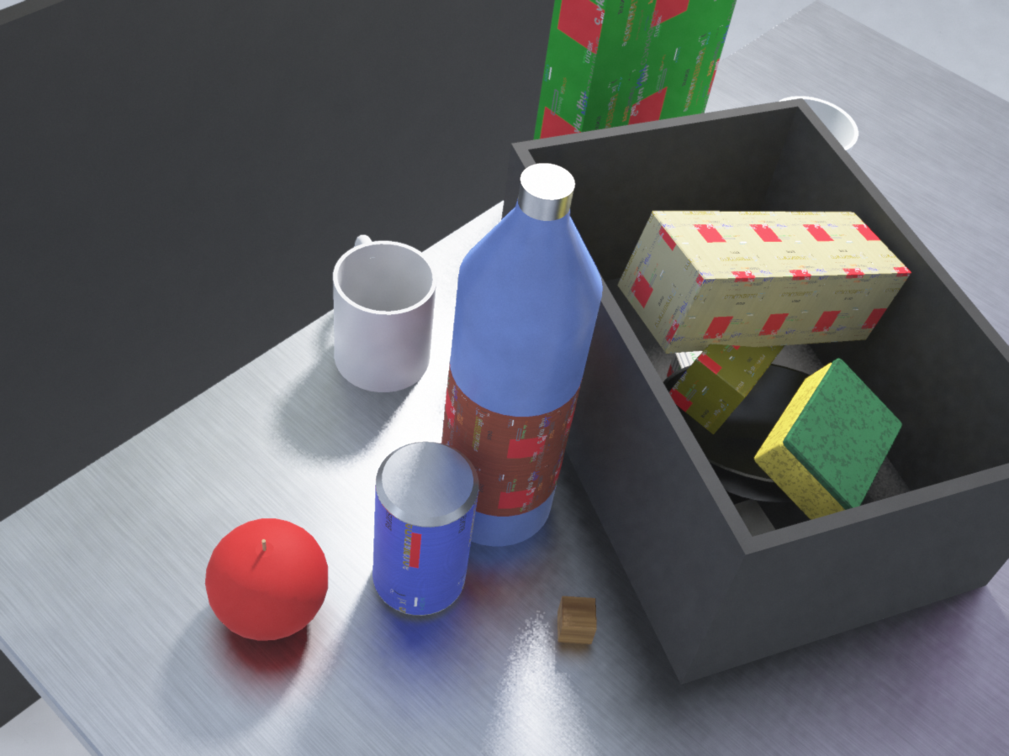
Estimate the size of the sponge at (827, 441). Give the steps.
Real size ≈ 7.4 cm
Endpoints: (790, 402), (870, 486)
Apparent size = sqrt((870 - 790)^2 + (486 - 402)^2) = 116 px
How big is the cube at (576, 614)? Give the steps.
Real size ≈ 3.1 cm
Endpoints: (575, 643), (578, 597)
Apparent size = sqrt((578 - 575)^2 + (643 - 597)^2) = 46 px
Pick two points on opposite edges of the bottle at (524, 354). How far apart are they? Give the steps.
Real size ≈ 8.5 cm
Endpoints: (450, 347), (585, 361)
Apparent size = sqrt((585 - 450)^2 + (361 - 347)^2) = 136 px
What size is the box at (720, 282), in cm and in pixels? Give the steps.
Real size ≈ 21.3 cm
Endpoints: (619, 282), (904, 282)
Apparent size = 904 - 619 = 285 px
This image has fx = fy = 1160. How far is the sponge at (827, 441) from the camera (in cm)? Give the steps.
Distance = focal length * real size / apparent size = 1160 * 7.4 / 116 = 74.0 cm
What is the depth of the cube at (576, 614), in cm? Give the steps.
Distance = focal length * real size / apparent size = 1160 * 3.1 / 46 = 78.2 cm
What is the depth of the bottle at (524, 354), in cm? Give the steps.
Distance = focal length * real size / apparent size = 1160 * 8.5 / 136 = 72.5 cm
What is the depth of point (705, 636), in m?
0.741
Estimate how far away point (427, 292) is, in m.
0.922
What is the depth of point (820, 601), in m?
0.769
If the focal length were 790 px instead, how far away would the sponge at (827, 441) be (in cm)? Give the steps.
Distance = focal length * real size / apparent size = 790 * 7.4 / 116 = 50.4 cm
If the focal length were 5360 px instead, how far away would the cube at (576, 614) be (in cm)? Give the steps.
Distance = focal length * real size / apparent size = 5360 * 3.1 / 46 = 361.2 cm
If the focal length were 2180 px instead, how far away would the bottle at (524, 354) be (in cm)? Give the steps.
Distance = focal length * real size / apparent size = 2180 * 8.5 / 136 = 136.2 cm
